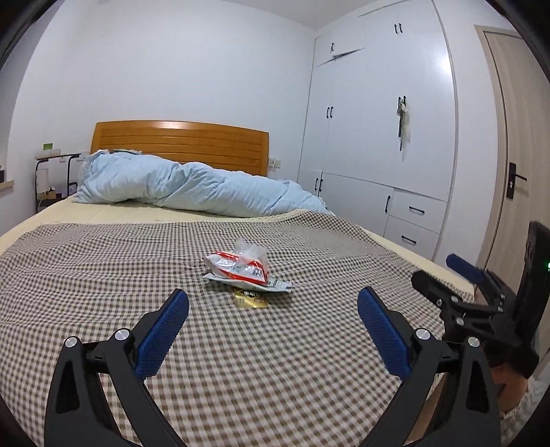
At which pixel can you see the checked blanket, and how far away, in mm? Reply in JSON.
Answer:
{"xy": [103, 275], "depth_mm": 341}

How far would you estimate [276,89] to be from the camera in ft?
6.393

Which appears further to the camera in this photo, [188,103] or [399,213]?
[188,103]

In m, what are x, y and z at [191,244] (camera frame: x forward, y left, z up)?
(0.589, 0.234, -0.039)

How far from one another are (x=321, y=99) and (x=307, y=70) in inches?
21.83

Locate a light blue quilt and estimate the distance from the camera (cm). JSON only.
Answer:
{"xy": [193, 186], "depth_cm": 88.7}

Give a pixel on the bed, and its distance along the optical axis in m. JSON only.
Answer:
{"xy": [406, 251], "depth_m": 0.791}

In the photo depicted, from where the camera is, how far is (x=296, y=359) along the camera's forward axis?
0.824 feet

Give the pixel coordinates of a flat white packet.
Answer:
(272, 284)

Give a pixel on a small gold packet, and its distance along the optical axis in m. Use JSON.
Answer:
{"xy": [250, 300], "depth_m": 0.365}

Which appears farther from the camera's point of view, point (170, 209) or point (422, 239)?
point (422, 239)

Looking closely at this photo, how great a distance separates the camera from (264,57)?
1759mm

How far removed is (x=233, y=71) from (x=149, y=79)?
33.91 inches

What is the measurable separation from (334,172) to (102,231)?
182.2 centimetres

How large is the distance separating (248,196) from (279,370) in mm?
807

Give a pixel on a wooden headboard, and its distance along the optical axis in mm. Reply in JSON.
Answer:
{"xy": [179, 141], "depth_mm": 1671}

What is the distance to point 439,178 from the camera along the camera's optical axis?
967 millimetres

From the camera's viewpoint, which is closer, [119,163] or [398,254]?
[398,254]

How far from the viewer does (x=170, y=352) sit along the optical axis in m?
0.220

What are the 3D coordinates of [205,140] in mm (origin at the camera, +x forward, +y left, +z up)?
(1774, 620, 846)

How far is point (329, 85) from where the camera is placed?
178.0 centimetres

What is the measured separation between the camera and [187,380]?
7.31 inches

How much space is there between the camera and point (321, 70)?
1864mm
